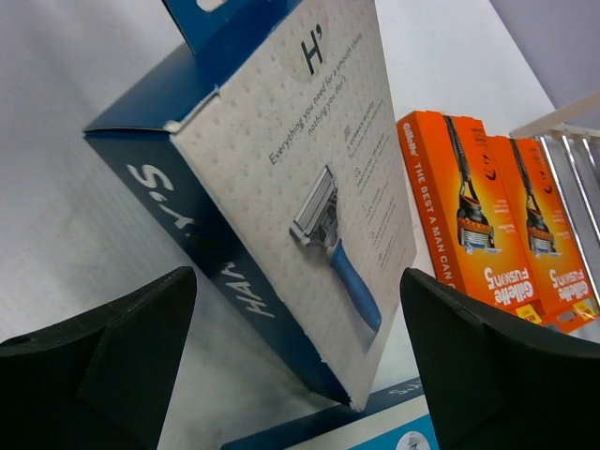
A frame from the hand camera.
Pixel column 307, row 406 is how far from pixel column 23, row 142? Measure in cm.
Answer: Approximately 20.5 cm.
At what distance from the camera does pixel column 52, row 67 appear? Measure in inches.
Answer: Approximately 7.7 in.
